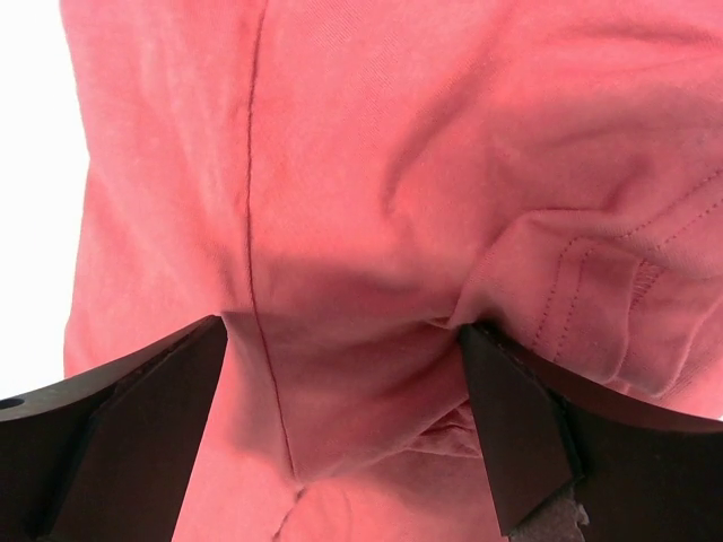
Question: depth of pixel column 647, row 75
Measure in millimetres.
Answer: ~105 millimetres.

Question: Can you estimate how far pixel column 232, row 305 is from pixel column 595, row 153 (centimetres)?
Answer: ~11.8 centimetres.

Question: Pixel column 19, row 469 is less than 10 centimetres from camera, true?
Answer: Yes.

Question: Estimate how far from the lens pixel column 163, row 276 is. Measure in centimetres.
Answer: ~15.7 centimetres.

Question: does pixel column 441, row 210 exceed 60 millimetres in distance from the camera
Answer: Yes.

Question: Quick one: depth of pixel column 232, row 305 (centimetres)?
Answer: ~15.0 centimetres.

